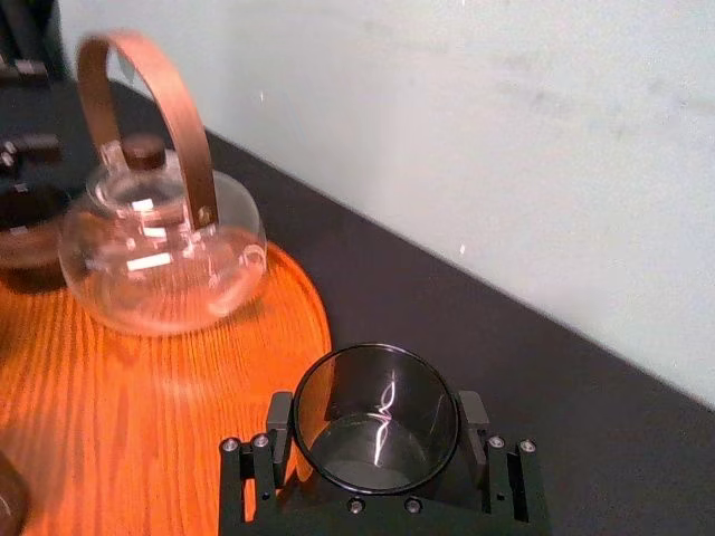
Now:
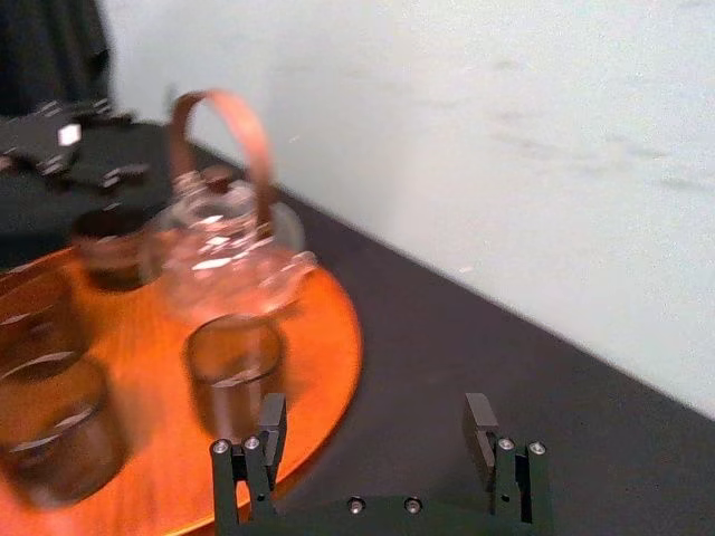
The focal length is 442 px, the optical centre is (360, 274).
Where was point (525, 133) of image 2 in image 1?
[532, 83]
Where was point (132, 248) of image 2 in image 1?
[50, 240]
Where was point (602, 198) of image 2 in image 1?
[628, 164]
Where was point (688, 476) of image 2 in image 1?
out of view
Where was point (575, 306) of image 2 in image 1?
[588, 292]
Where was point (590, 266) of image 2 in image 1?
[608, 246]
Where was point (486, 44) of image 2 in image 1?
out of view
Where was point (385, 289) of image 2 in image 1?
[366, 275]
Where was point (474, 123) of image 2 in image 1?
[468, 71]
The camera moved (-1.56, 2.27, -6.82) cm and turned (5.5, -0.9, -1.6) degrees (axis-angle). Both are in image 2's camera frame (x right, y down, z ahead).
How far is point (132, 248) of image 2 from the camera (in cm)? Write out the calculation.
Same point in image 1: (50, 240)
Lens distortion: small
Without the rotation = (50, 240) rotated by (-5.5, 0.9, 1.6) degrees = (62, 274)
Parallax in x = 62 - 132 = -70 px
Pixels from centre = 62 - 360 = -298 px
Depth = (focal length * move right - pixels from centre * move ahead) / parallax = (442 * (-1.56) - (-298) * (-6.82)) / (-70) = (-689.52 - 2032.36) / (-70) = -2721.88 / (-70) = 38.9 cm
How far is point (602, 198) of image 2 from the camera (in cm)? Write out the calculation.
Same point in image 1: (628, 164)
Lens distortion: small
Without the rotation = (628, 164) rotated by (-5.5, 0.9, 1.6) degrees = (635, 215)
Parallax in x = 635 - 602 = 33 px
Pixels from centre = 635 - 360 = 275 px
Depth = (focal length * move right - pixels from centre * move ahead) / parallax = (442 * (-1.56) - 275 * (-6.82)) / 33 = (-689.52 - (-1875.5)) / 33 = 1185.98 / 33 = 35.9 cm
